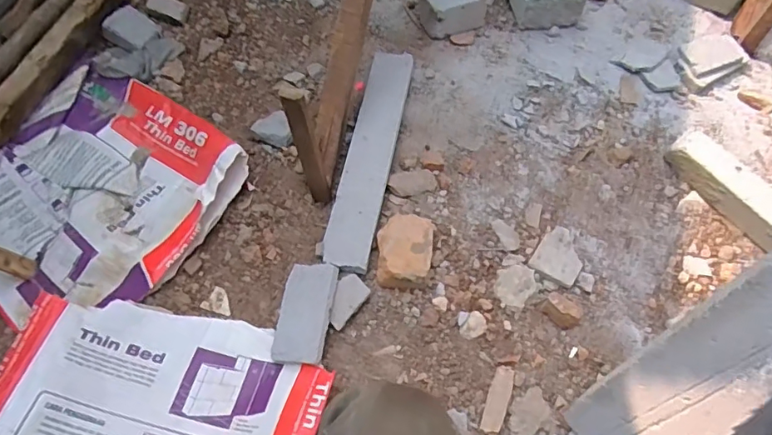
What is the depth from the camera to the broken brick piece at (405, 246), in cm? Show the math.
Opposite edges: (405, 214), (405, 288)
Physical size parallel to the image plane ≈ 11.4 cm
Size in pixels = 288 − 214 = 74 px
Focal length ≈ 520 px
Depth = focal length × physical size / size in pixels = 520 × 11.4 / 74 = 80.1 cm
